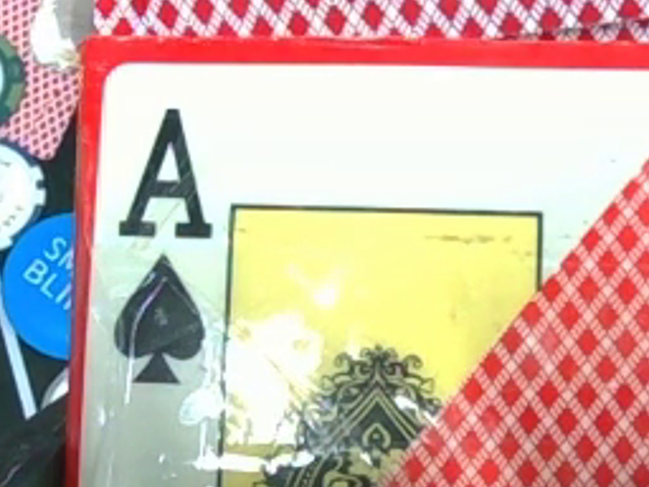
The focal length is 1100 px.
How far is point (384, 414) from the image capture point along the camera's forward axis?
0.107 m

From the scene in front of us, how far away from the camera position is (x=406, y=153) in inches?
4.32

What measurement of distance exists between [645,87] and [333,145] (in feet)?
0.103

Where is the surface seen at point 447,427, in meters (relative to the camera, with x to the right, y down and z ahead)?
(0.012, 0.018, 0.105)

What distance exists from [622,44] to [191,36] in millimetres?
44

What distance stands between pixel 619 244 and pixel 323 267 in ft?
0.096

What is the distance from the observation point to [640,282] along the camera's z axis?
10.5 centimetres

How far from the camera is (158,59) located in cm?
11.5

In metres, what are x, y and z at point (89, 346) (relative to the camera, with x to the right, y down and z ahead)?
(-0.023, 0.010, 0.112)

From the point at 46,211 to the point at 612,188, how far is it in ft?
1.001

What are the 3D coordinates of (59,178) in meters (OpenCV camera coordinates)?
(-0.091, -0.022, 0.388)

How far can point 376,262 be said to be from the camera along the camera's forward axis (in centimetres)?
10.9

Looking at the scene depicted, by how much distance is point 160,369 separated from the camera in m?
0.111

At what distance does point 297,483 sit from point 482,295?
26 mm

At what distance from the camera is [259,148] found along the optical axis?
112 mm

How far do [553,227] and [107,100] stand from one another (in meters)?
0.047

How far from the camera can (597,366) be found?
104 mm

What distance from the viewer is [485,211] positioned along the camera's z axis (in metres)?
0.108
